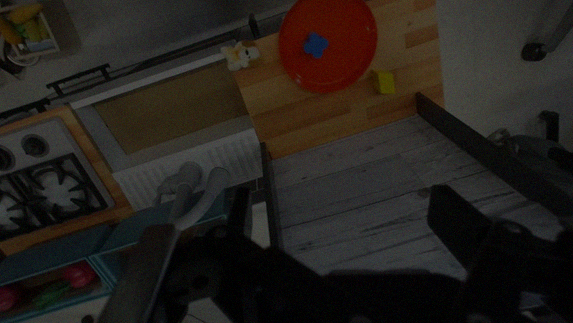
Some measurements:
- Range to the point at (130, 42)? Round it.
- 112 cm
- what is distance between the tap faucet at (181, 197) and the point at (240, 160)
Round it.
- 16 cm
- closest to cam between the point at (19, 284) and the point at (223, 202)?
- the point at (223, 202)
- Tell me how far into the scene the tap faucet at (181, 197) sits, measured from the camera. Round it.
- 59 cm
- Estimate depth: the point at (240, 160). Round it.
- 70 cm
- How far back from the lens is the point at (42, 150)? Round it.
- 64 cm
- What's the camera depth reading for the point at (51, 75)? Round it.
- 114 cm
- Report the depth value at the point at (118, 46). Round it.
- 113 cm
